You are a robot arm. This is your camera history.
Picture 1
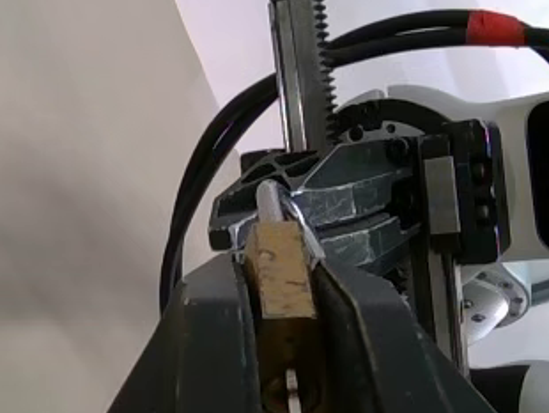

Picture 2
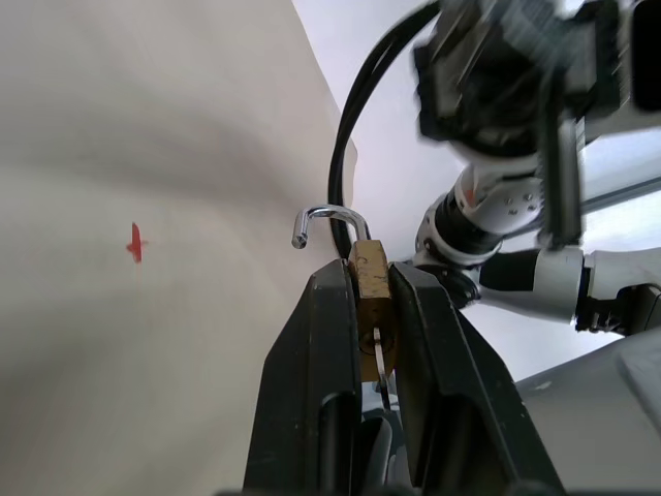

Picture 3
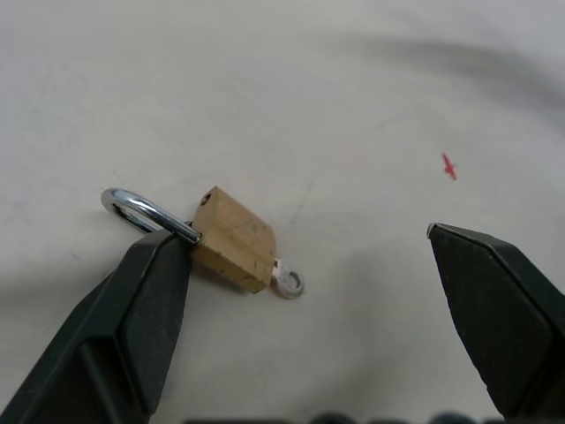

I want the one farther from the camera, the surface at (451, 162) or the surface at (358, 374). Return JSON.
{"result": "surface at (451, 162)"}
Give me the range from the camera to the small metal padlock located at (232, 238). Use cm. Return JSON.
{"result_cm": 8.9}
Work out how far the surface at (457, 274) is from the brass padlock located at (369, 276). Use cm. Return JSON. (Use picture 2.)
{"result_cm": 27.1}
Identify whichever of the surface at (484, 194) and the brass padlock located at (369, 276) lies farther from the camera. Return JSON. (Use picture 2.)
{"result": "surface at (484, 194)"}
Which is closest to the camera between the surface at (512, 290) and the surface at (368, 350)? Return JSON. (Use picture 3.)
{"result": "surface at (512, 290)"}
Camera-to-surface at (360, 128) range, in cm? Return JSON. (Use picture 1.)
{"result_cm": 19.5}
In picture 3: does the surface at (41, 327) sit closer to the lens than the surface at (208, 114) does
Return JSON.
{"result": true}
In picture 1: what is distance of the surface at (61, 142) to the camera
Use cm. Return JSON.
{"result_cm": 32.1}
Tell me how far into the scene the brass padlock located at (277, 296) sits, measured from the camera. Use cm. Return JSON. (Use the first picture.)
{"result_cm": 8.9}
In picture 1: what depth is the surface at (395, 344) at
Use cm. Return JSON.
{"result_cm": 7.4}
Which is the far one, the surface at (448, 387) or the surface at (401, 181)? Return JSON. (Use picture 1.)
{"result": "surface at (401, 181)"}
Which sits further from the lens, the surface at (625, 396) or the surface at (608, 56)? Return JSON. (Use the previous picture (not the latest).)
{"result": "surface at (625, 396)"}
